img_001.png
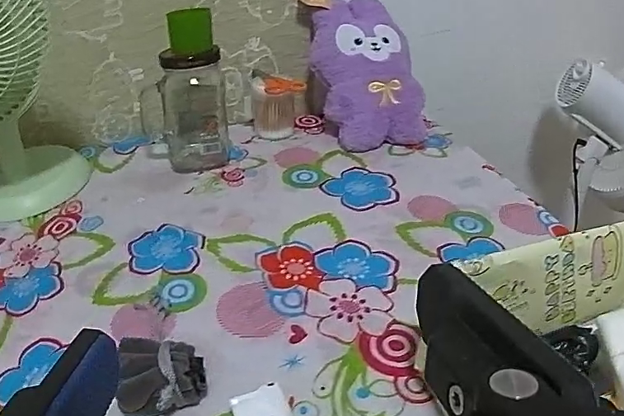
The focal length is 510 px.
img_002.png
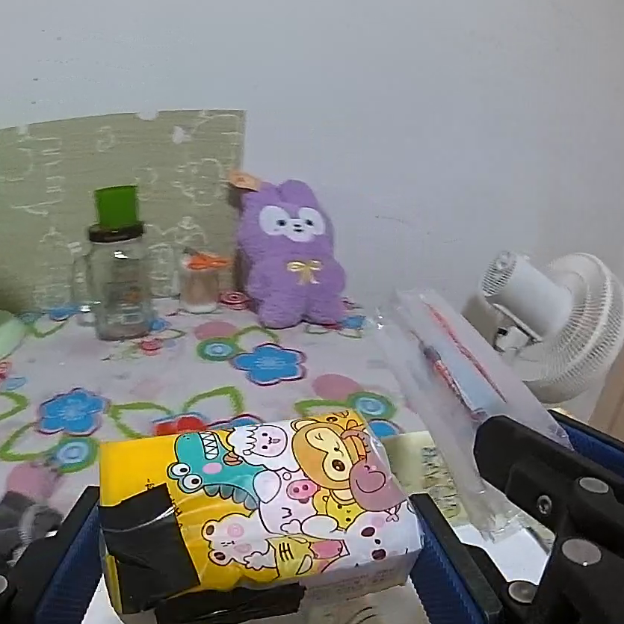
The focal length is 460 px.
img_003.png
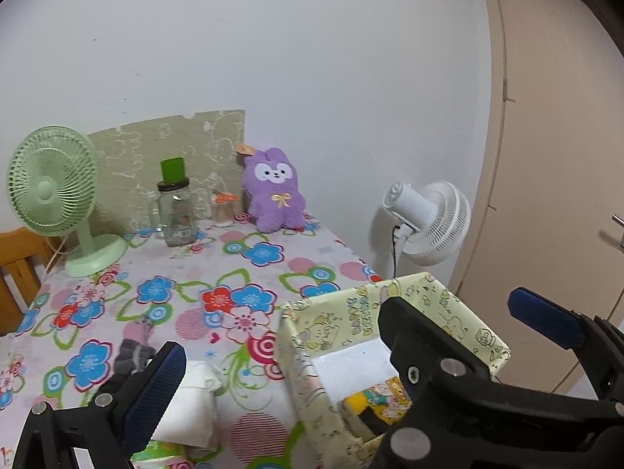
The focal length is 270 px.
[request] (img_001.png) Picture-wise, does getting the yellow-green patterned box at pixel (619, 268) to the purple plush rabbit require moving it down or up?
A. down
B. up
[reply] B.
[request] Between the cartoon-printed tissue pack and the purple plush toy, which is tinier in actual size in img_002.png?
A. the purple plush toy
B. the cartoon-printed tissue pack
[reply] B.
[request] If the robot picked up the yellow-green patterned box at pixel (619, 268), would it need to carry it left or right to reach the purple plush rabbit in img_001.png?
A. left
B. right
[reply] A.
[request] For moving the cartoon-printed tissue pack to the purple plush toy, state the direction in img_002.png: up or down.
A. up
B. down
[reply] A.
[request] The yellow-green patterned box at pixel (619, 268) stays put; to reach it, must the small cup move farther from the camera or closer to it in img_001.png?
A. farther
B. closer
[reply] B.
